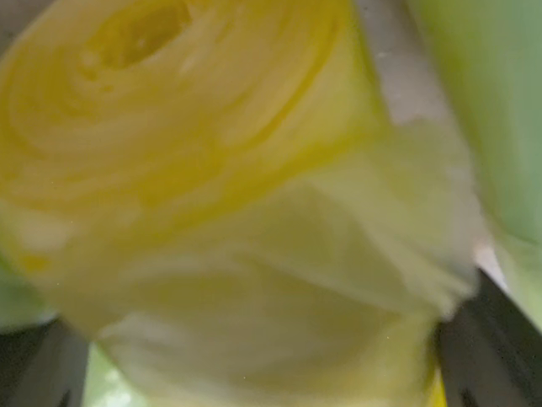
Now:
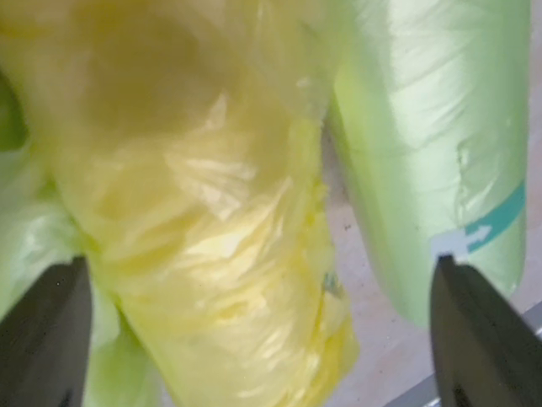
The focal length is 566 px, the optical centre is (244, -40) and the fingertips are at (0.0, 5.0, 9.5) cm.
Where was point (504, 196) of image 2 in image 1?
out of view
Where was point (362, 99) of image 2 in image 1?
[535, 172]
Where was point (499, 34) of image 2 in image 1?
out of view
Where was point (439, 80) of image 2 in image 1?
out of view
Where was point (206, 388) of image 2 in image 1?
out of view
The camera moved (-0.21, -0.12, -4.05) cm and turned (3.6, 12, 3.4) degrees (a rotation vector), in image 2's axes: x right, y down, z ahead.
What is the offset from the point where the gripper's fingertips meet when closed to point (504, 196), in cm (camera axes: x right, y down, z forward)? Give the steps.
In image 1: out of view, so can't triangulate
Depth by eye: about 13.6 cm
Right of the camera: about 6.2 cm
Down from the camera: about 5.3 cm
From the fingertips = (right, down, depth) - fingertips = (6.2, 5.3, 13.6) - (0.0, 5.0, 9.5) = (6.2, 0.3, 4.1) cm
Between the fingers? no
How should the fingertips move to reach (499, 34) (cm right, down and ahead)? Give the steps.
In image 1: out of view, so can't triangulate
Depth by eye: about 11.3 cm
Right of the camera = (x - centre x) * depth / focal length = (499 - 244) * 11.3 / 566 = 5.1 cm
Down from the camera = (y - centre y) * depth / focal length = (34 - (-40)) * 11.3 / 566 = 1.5 cm
From the fingertips = (right, down, depth) - fingertips = (5.1, 1.5, 11.3) - (0.0, 5.0, 9.5) = (5.1, -3.5, 1.8) cm
Between the fingers? no
